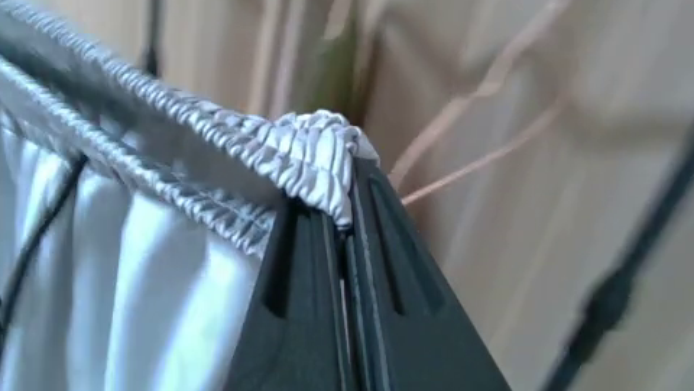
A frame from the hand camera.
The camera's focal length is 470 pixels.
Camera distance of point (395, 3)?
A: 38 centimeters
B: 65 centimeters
B

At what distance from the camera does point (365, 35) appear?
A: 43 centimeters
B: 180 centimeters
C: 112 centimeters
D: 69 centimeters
D

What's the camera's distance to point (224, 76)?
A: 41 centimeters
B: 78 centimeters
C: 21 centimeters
B

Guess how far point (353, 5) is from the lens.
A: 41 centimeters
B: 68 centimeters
B

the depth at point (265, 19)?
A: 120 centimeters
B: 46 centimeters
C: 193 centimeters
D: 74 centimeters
D

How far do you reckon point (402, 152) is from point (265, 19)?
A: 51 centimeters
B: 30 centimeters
B

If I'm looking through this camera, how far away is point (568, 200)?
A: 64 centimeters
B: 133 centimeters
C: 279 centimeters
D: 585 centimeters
A

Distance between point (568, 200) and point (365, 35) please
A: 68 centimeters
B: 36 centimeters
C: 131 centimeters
B

